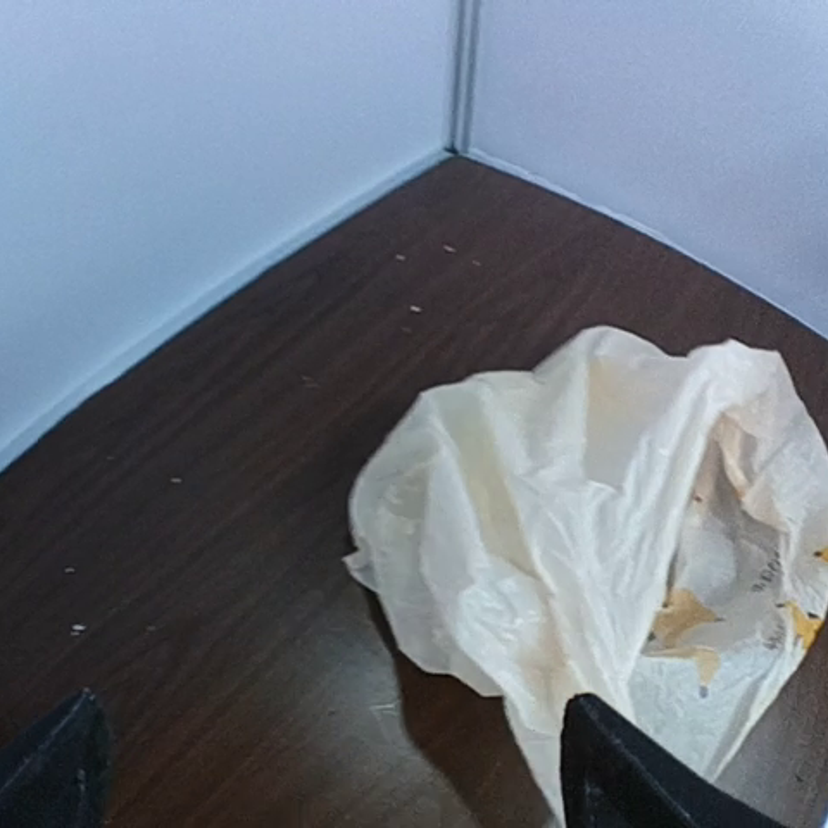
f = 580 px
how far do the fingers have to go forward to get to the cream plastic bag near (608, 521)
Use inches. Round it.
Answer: Counting only the direction the gripper points, the cream plastic bag near (608, 521) is ahead of the jaw tips by 6 in.
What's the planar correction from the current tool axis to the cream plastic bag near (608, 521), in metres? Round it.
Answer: To line the gripper up with the cream plastic bag near (608, 521) in its own frame, it should move 0.13 m to the right and 0.05 m down.
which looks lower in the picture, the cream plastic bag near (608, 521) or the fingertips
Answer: The fingertips are lower in the picture.
